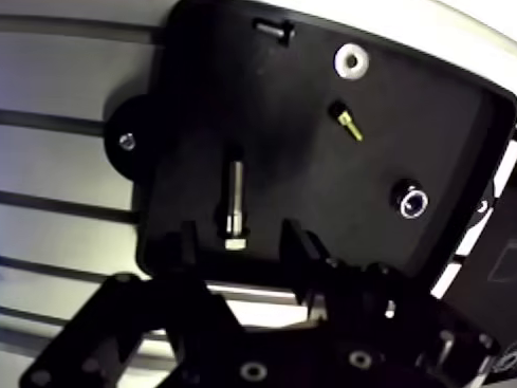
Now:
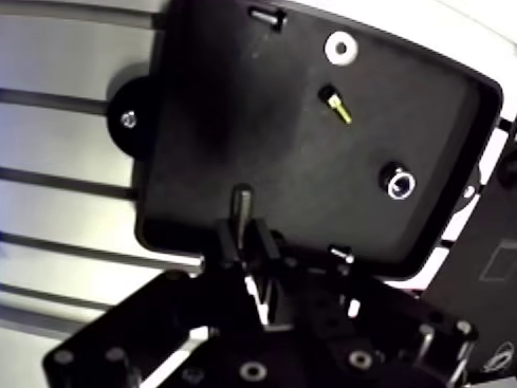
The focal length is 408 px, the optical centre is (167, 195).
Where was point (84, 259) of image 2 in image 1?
[84, 283]
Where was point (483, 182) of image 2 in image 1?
[497, 195]
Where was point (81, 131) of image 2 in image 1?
[78, 153]
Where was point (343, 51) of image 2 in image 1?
[353, 64]
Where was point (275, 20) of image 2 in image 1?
[281, 33]
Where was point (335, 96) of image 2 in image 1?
[346, 113]
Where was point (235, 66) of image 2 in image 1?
[239, 82]
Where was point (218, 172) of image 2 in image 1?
[222, 195]
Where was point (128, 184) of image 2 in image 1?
[128, 207]
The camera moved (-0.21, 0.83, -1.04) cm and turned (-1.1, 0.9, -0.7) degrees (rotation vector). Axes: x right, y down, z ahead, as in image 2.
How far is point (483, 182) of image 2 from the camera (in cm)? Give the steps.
Same point in image 1: (497, 195)
Lens distortion: too large to triangulate
Estimated depth ≈ 22.1 cm
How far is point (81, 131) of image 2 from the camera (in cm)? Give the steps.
Same point in image 1: (78, 153)
Lens distortion: small
Without the rotation = (78, 153) rotated by (1.1, -0.9, 0.7) degrees = (72, 144)
Shift in y = 144 - 131 = 13 px
Pixels from centre = 144 - 195 = -51 px
Depth = (focal length · move down - pixels from centre · move ahead) / shift = (408 · 0.83 - (-51) · (-1.04)) / 13 = (338.64 - 53.04) / 13 = 285.6 / 13 = 22.0 cm
